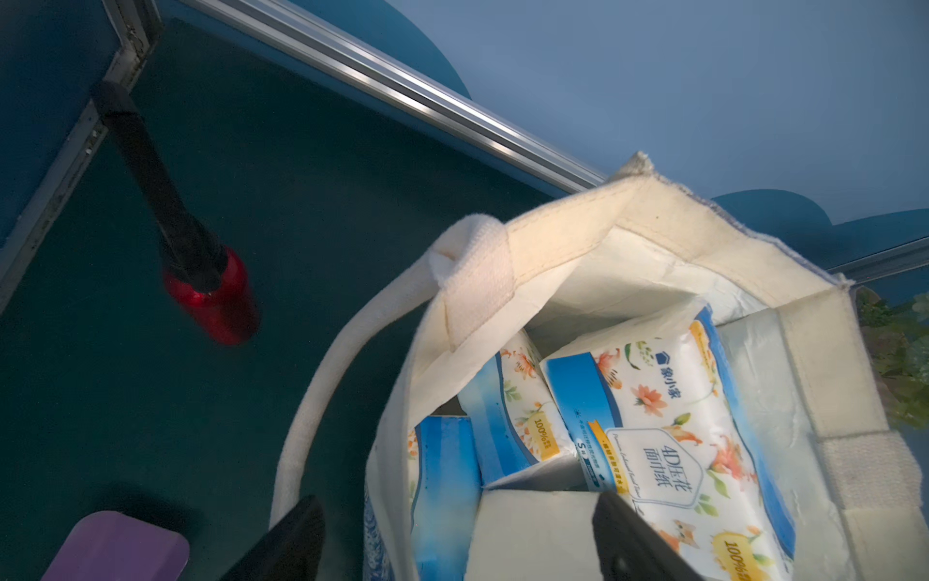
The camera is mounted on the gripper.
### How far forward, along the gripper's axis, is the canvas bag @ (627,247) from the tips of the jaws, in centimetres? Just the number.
9.3

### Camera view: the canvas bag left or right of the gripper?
right

